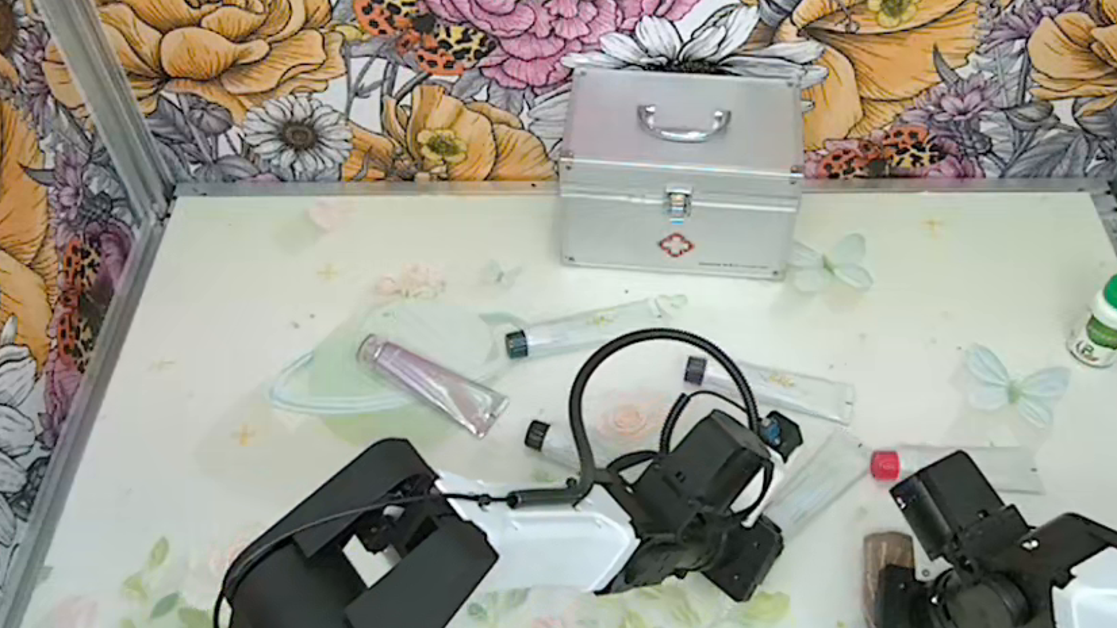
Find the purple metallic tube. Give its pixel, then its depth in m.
(459, 399), 1.040 m
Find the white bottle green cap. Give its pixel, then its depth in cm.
(1116, 311), 101.1 cm
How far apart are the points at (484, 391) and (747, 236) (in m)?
0.33
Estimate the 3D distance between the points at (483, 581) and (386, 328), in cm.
62.0
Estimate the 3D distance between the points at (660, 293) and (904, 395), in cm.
28.0
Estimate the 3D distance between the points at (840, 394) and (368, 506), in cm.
63.0
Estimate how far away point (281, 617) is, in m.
0.51
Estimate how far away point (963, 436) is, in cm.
103.3
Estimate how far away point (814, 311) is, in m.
1.13
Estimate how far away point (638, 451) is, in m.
0.77
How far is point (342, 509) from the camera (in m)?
0.54
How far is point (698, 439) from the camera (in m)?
0.75
